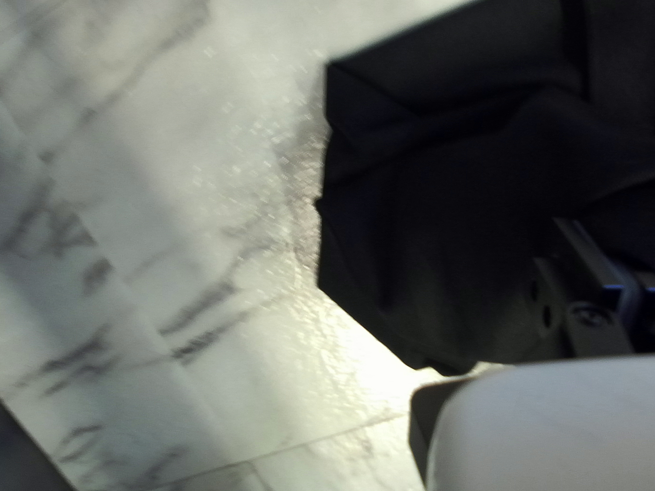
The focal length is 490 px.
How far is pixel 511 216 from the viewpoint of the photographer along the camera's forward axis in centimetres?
18.5

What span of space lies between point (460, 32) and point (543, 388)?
8.20 inches

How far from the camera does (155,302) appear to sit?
336 mm

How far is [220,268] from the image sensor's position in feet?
1.04

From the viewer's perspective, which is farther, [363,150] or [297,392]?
[297,392]

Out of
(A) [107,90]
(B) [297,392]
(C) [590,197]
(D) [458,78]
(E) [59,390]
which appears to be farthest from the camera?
(E) [59,390]

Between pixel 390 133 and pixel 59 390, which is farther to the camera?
pixel 59 390

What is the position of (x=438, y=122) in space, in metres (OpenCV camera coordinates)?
(0.054, -0.059, 0.234)

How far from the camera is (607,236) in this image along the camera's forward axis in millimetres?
129

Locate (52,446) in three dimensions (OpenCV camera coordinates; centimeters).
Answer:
(-21.5, 15.9, 40.5)

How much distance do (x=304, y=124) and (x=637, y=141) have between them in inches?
6.56

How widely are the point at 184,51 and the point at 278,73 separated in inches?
2.04

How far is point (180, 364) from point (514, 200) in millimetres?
261

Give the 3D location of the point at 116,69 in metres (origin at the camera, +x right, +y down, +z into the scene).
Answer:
(-0.115, -0.096, 0.283)

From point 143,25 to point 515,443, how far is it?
0.917 feet

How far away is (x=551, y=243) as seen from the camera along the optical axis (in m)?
0.14

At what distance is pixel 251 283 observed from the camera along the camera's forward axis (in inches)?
12.45

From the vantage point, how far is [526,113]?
199 millimetres

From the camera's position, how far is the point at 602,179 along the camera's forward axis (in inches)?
6.08

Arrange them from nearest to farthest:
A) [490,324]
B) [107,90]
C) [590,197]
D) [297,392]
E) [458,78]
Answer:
[590,197], [490,324], [458,78], [107,90], [297,392]

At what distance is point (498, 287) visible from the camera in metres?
0.19

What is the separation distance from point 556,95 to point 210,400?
0.967 ft
